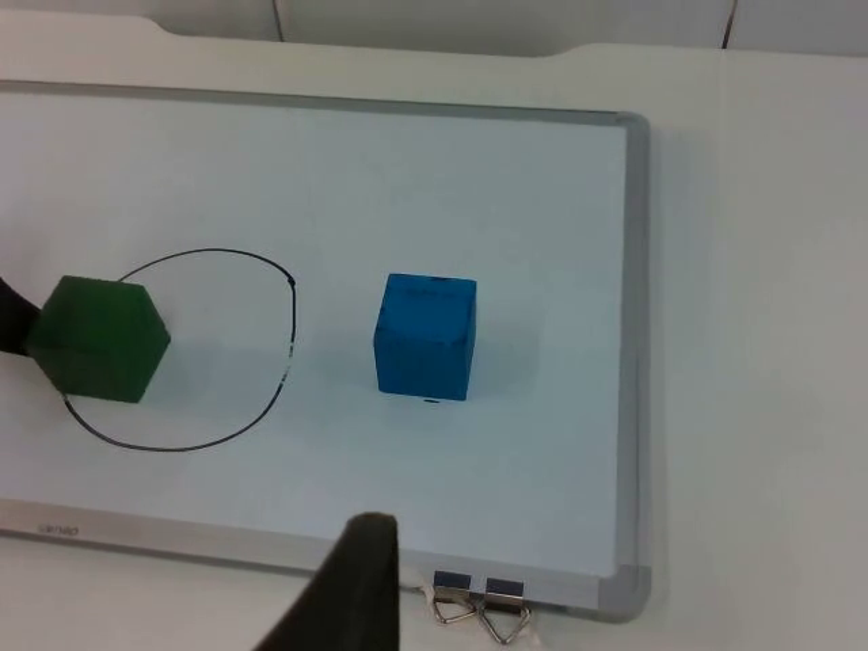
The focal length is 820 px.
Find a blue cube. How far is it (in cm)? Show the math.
Pixel: (426, 324)
Edge pixels: (420, 396), (429, 277)
Span in pixels = sqrt((429 - 420)^2 + (396 - 277)^2) = 119 px
Real span: about 6.8 cm
Distance from the camera = focal length * real span / span in pixels = 820 * 6.8 / 119 = 46.9 cm
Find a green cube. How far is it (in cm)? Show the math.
Pixel: (98, 339)
Edge pixels: (32, 329), (166, 348)
Span in pixels = sqrt((166 - 32)^2 + (348 - 329)^2) = 135 px
Real span: about 7.3 cm
Distance from the camera = focal length * real span / span in pixels = 820 * 7.3 / 135 = 44.3 cm
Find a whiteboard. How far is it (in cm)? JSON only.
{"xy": [354, 193], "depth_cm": 59.2}
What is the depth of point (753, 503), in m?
0.427
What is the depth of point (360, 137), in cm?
63.3
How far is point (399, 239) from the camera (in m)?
0.559
